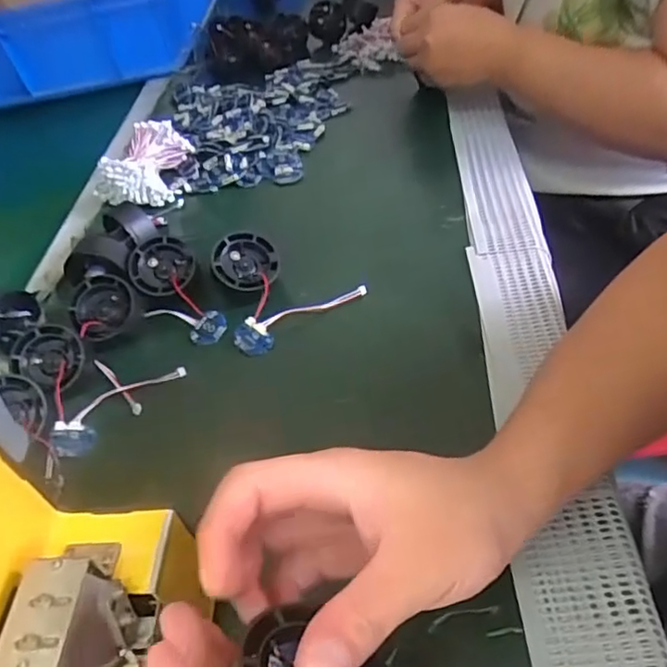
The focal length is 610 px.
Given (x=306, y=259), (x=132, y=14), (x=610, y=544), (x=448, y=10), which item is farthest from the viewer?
(x=132, y=14)

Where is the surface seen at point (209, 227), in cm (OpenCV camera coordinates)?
(-11.5, -9.9, 57.3)

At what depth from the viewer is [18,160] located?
0.958 metres

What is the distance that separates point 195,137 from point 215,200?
0.105m

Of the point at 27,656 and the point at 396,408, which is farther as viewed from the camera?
the point at 396,408

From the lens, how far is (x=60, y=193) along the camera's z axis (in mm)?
1002

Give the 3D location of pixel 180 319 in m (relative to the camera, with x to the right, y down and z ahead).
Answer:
(-0.120, -0.011, 0.480)

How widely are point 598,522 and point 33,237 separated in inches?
40.16

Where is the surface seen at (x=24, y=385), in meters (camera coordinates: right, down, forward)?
(-0.209, 0.035, 0.415)

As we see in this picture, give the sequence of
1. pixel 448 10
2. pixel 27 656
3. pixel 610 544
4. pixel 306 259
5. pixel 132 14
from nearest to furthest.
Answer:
pixel 27 656
pixel 610 544
pixel 306 259
pixel 448 10
pixel 132 14

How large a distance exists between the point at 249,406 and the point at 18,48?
0.675 meters

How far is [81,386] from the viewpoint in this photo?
446 millimetres

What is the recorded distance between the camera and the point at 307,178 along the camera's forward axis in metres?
0.625

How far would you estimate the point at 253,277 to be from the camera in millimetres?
486

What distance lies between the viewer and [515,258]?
0.475 metres

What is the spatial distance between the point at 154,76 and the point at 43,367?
54.6 centimetres

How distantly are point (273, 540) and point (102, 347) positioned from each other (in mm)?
267

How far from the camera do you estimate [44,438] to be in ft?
1.325

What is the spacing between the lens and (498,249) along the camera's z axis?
481mm

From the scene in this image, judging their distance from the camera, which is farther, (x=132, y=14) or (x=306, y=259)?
(x=132, y=14)

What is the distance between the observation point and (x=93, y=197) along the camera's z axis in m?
0.617

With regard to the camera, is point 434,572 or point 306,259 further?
point 306,259

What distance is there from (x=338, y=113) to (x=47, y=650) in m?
0.622
